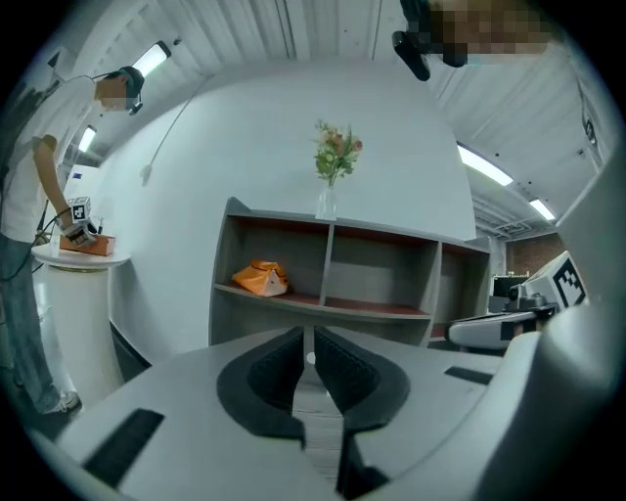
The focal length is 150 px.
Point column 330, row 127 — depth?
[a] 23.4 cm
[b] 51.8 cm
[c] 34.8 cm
[c]
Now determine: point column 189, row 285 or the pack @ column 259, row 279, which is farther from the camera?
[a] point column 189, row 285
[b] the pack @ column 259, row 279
[a]
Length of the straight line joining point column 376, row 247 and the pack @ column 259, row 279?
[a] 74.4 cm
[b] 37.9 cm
[b]
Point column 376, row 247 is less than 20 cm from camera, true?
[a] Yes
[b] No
[b]
